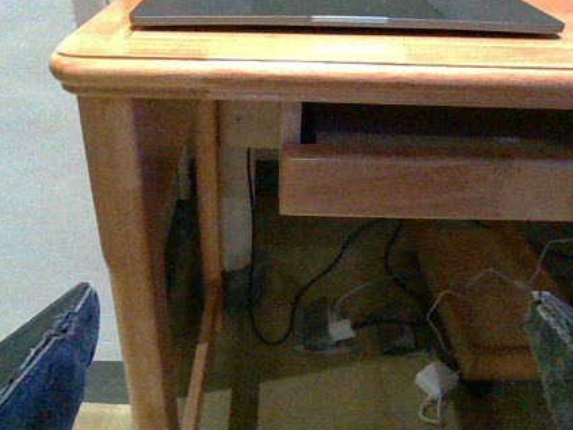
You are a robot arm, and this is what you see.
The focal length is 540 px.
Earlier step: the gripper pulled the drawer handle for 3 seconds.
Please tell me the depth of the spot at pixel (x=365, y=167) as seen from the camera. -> It's about 14 inches away.
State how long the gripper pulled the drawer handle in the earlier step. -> The gripper pulled the drawer handle for 3 seconds.
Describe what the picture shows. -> A wooden desk with a laptop on top and an open drawer, with black and white cables and a white adapter on the floor beneath it.
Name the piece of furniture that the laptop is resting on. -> A wooden desk
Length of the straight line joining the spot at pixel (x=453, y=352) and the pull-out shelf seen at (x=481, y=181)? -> ~32 inches
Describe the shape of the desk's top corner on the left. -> Rounded
